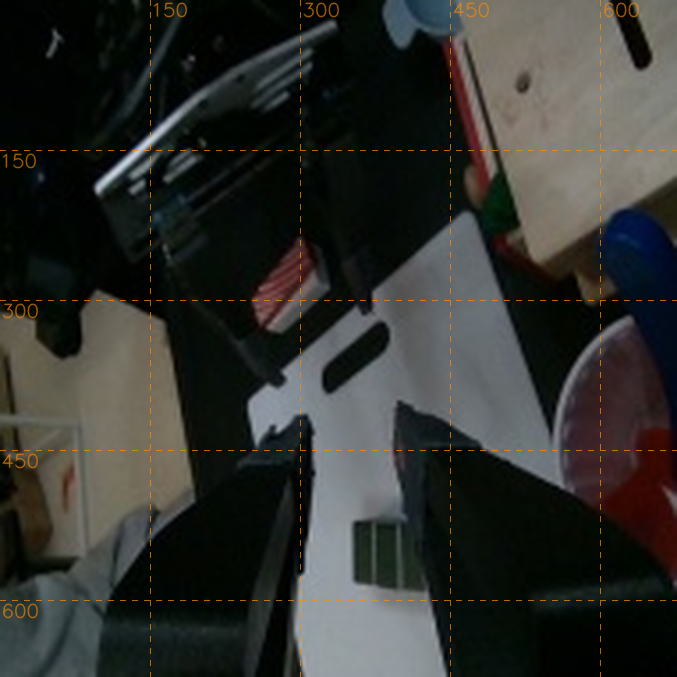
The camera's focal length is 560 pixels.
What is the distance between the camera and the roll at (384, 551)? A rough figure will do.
Close to 43 centimeters.
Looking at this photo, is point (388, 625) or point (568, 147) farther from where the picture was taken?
I think point (388, 625).
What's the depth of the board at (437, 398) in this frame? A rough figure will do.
Maybe 45 centimeters.
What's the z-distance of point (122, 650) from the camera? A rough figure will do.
7 centimeters or so.
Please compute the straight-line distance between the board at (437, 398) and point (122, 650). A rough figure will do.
Roughly 40 centimeters.
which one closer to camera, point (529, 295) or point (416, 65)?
Point (529, 295), I think.
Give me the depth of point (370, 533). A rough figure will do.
The camera is 44 centimeters from point (370, 533).
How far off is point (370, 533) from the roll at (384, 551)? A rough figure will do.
2 centimeters
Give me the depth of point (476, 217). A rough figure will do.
I'd say 45 centimeters.
